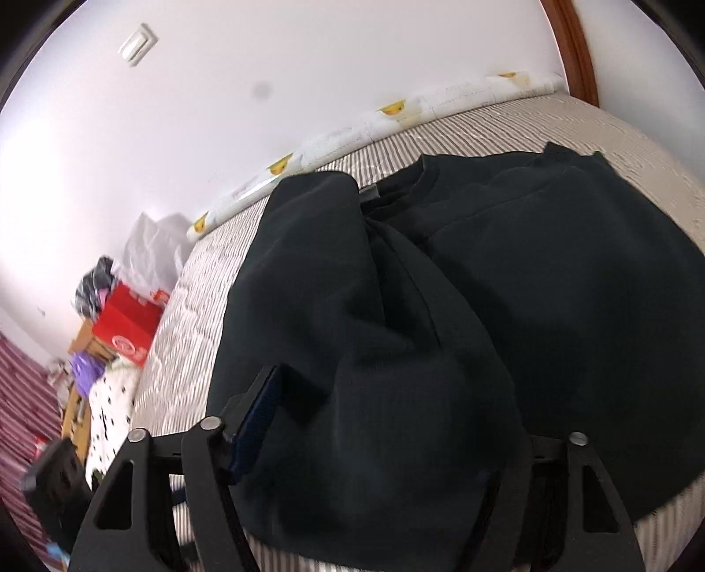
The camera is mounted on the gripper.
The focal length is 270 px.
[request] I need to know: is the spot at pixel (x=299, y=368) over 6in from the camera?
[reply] no
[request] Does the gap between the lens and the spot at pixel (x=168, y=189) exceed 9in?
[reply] yes
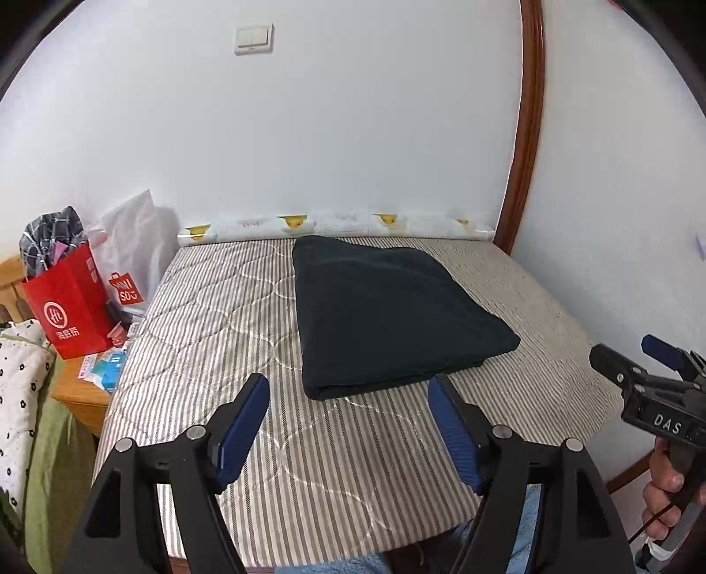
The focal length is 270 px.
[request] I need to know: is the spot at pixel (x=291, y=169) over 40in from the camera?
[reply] no
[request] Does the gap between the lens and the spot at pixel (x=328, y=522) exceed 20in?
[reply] no
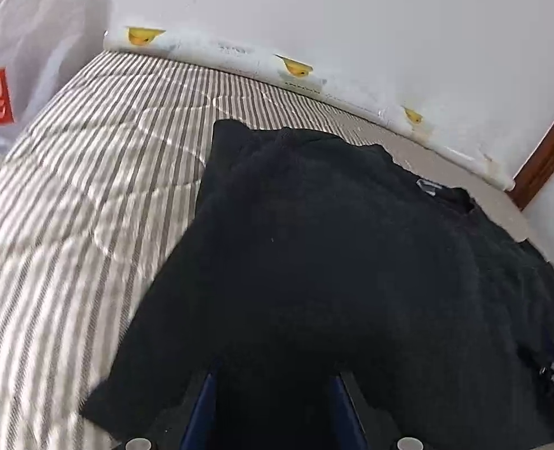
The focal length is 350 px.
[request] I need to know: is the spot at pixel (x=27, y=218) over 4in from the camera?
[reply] yes
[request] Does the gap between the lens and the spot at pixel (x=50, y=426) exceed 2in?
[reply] yes
